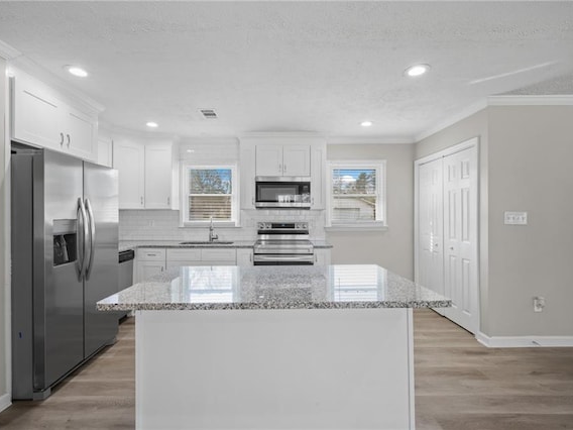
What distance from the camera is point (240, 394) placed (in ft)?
6.00

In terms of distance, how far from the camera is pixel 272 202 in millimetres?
4821

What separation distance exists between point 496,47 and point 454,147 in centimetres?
178

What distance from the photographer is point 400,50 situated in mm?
2506

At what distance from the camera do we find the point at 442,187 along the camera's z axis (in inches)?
178

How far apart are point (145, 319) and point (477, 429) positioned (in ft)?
6.63

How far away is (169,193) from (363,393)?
3825 millimetres

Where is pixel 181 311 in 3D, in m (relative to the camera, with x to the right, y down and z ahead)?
(-0.53, 0.49, 1.82)

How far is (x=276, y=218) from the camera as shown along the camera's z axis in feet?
17.3

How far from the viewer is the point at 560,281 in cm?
356

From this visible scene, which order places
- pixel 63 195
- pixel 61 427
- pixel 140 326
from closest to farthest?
pixel 140 326, pixel 61 427, pixel 63 195

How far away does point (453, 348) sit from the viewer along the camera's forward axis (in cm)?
348

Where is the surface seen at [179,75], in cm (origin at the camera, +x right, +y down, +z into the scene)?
(-85, -111, 287)

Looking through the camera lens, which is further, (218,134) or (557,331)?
(218,134)

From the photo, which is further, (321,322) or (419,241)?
(419,241)

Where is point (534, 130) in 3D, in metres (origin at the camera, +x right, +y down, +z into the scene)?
(2.37, -0.81, 3.57)

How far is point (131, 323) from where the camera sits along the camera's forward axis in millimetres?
4269

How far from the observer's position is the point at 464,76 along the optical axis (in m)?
2.99

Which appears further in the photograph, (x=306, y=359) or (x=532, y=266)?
(x=532, y=266)

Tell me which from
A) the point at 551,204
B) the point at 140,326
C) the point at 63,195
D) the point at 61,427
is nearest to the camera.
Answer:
the point at 140,326

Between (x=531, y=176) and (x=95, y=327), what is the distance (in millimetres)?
4249

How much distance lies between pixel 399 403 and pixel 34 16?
9.47ft

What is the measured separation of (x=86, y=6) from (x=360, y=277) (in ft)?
7.08
